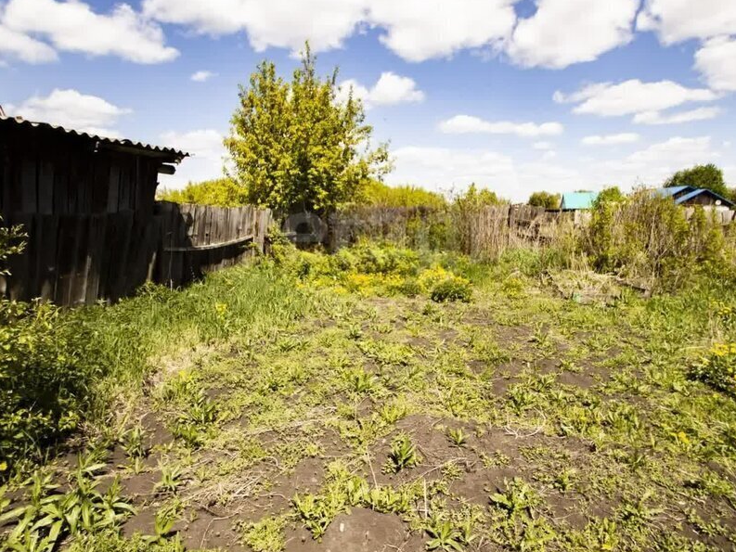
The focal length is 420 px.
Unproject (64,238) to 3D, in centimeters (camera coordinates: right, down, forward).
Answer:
(-365, -45, 521)

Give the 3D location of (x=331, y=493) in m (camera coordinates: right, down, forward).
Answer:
(-0.22, 1.34, 2.60)

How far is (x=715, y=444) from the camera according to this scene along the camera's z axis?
9.96 feet

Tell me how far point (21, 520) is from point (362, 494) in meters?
1.83

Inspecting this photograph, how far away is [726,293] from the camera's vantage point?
262 inches

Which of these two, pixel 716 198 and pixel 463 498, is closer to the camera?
pixel 463 498

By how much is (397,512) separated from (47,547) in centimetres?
182

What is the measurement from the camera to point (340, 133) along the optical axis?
1255 cm

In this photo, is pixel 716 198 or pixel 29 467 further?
pixel 716 198

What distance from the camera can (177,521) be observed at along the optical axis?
8.03ft

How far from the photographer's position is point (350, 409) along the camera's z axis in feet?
11.7

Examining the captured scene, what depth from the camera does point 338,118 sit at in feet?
41.1

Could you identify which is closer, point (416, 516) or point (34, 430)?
point (416, 516)

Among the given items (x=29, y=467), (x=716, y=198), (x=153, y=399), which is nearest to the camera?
(x=29, y=467)

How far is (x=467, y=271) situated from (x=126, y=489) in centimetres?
781

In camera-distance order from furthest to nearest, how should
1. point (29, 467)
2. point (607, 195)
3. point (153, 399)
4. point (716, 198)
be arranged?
point (716, 198)
point (607, 195)
point (153, 399)
point (29, 467)

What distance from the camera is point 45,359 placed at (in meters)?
3.25

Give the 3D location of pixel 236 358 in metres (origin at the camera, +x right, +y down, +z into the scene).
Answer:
(-1.41, 0.89, 4.56)

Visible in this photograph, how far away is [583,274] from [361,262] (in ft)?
14.7

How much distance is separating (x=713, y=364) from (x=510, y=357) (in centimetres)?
196

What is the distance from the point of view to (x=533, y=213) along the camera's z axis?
1147 cm

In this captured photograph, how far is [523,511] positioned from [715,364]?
9.98 ft

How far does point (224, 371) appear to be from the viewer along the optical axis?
4245 millimetres
